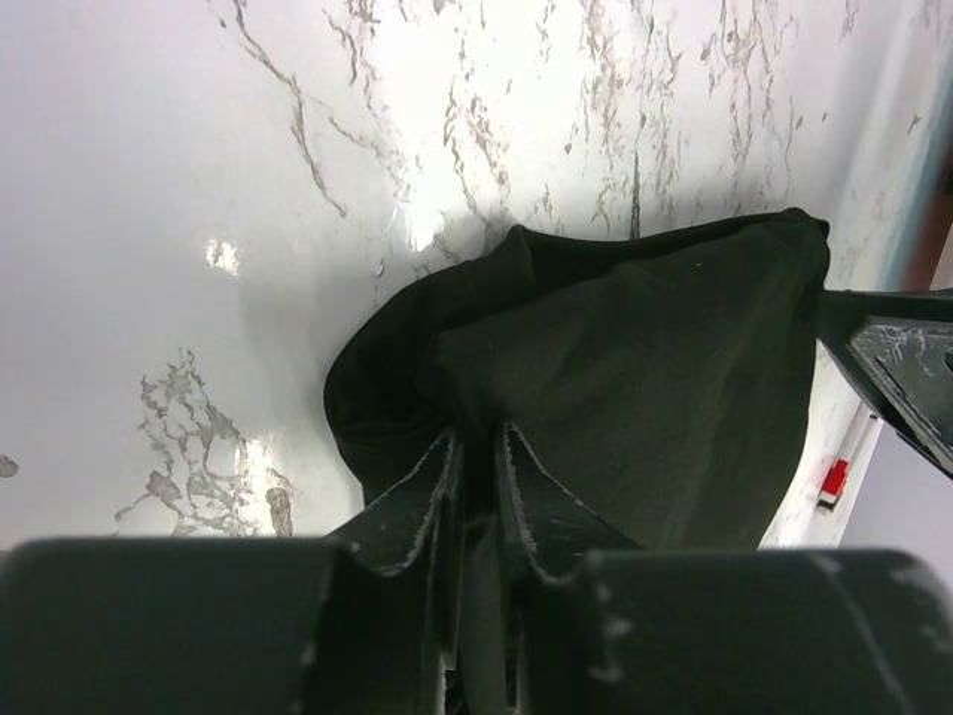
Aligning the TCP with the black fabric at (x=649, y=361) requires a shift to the right.
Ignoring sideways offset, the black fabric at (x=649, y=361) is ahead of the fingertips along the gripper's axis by 3 cm.
